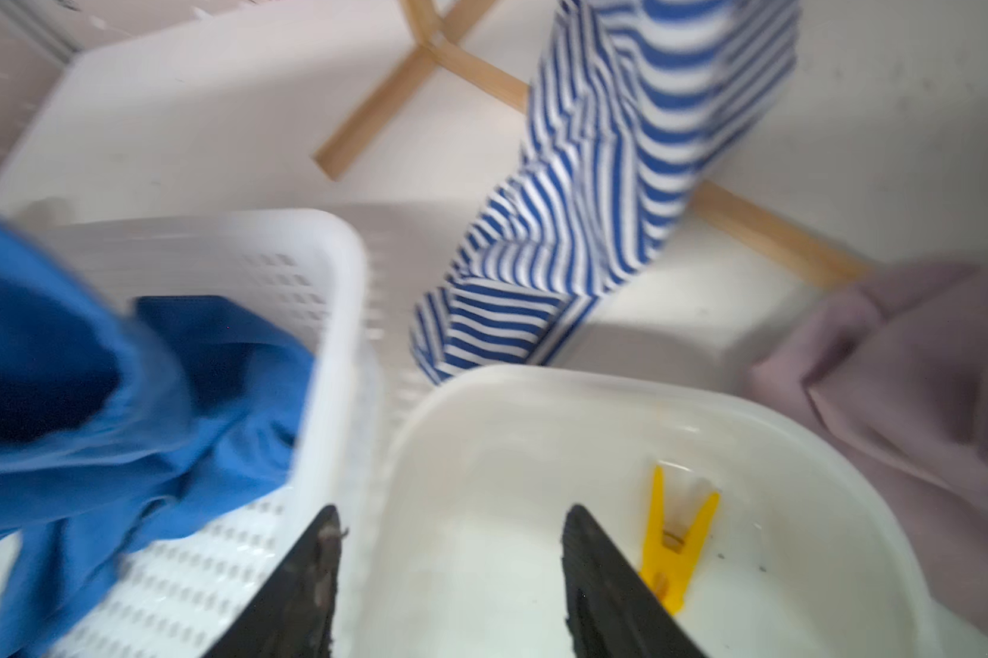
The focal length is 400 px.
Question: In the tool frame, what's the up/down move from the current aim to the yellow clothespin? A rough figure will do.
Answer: Down: 74mm

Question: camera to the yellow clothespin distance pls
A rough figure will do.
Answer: Approx. 164mm

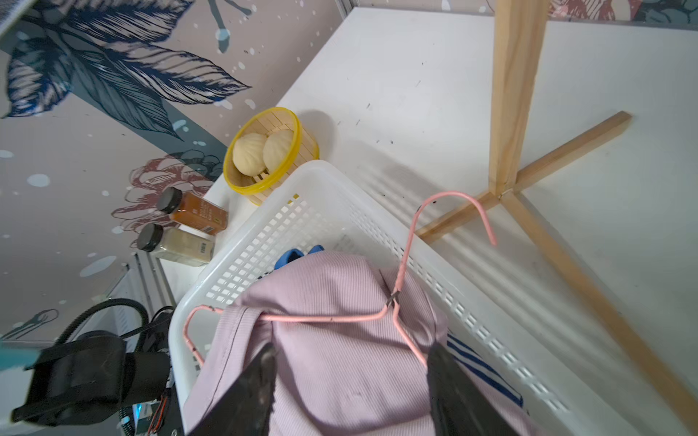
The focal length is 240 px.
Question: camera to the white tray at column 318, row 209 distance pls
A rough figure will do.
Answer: Approx. 318mm

